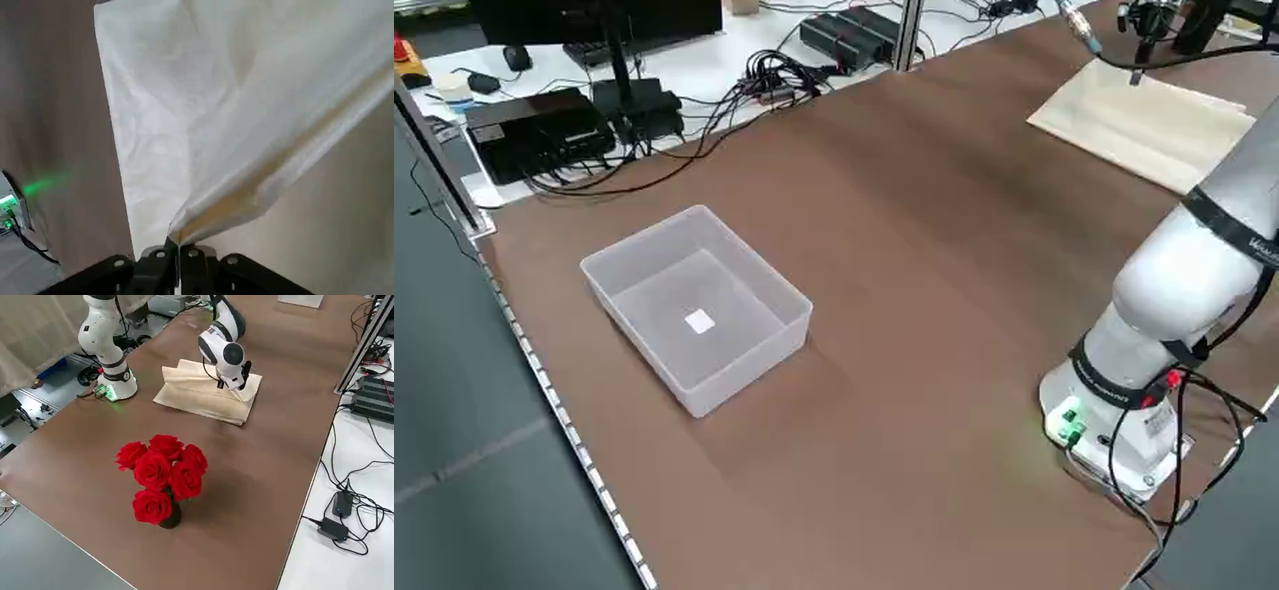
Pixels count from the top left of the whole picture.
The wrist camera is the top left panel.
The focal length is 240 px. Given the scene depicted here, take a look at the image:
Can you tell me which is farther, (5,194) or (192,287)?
(5,194)

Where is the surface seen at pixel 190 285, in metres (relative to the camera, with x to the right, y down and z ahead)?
(-0.002, 0.046, 0.079)

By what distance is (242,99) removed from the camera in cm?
22.2

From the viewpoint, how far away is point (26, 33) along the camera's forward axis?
1.358 ft

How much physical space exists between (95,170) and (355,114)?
402 mm

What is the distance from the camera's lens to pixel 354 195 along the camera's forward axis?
193 mm

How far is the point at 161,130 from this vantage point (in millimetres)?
298

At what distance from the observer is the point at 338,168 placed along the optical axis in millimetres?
193

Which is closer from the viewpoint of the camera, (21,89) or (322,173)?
(322,173)

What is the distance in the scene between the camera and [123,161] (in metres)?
0.362

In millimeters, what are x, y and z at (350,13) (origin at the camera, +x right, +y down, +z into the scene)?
(101, -89, 157)

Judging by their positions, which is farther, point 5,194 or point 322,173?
point 5,194

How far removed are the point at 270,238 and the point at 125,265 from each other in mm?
195

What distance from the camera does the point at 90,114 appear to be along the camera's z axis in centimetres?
37.8

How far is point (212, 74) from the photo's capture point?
231 millimetres

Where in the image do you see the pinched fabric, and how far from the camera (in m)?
[203,154], 0.272 m

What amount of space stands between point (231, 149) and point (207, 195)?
9.7 centimetres

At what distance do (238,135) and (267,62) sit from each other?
0.072 m
